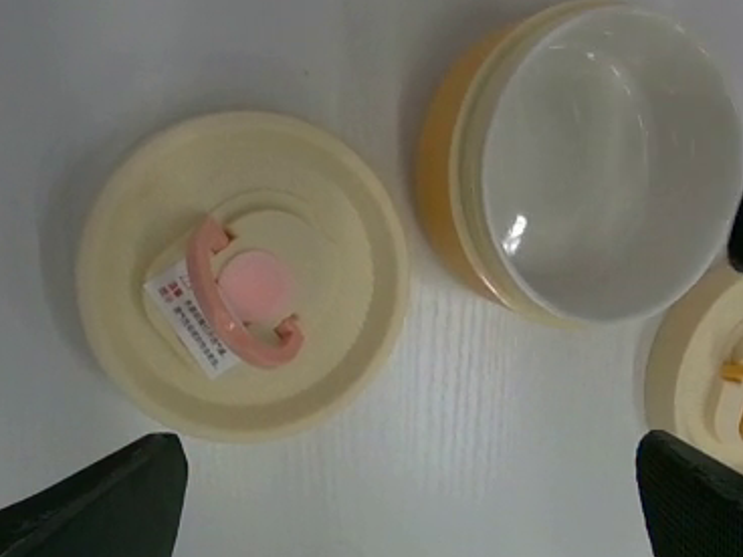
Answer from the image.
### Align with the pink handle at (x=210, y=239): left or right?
Left!

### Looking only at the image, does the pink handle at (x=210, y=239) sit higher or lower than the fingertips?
In the image, the pink handle at (x=210, y=239) appears higher than the fingertips.

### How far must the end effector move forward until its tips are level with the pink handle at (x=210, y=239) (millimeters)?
Still 111 mm.

